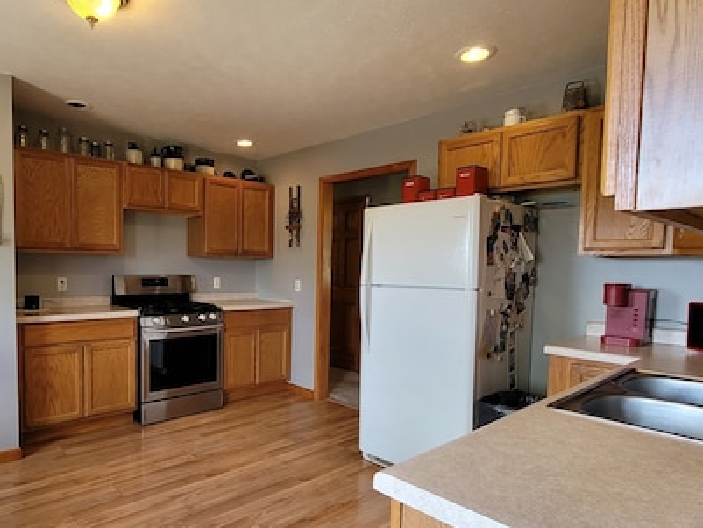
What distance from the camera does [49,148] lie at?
3.41m

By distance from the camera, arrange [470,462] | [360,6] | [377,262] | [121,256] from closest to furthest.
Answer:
1. [470,462]
2. [360,6]
3. [377,262]
4. [121,256]

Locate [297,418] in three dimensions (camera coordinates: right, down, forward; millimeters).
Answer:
(-470, 1278, 3744)

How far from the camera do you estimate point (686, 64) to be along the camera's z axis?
22.3 inches

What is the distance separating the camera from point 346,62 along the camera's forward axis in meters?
2.69

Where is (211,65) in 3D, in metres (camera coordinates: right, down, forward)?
(-0.81, -1.10, 2.64)

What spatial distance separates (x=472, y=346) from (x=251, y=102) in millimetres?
2122

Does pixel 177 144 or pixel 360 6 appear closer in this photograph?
pixel 360 6

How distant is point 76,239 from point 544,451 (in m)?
3.43

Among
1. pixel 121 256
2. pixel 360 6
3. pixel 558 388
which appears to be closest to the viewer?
pixel 360 6

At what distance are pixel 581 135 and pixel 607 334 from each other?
3.50 ft

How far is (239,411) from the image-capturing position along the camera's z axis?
3828mm

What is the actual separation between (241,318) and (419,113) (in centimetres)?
222

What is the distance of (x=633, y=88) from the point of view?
0.59 meters

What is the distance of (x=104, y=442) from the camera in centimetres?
295

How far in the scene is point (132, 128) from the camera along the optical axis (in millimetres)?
3763

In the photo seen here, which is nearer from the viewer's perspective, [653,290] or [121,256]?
[653,290]

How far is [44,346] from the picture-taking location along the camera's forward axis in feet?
9.49

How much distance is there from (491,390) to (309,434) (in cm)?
136

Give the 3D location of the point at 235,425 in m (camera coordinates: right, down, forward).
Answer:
(-0.92, 1.27, 3.48)

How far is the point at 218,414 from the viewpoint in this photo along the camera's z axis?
3698mm

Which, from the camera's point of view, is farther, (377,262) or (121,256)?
(121,256)

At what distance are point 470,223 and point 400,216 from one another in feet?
1.44
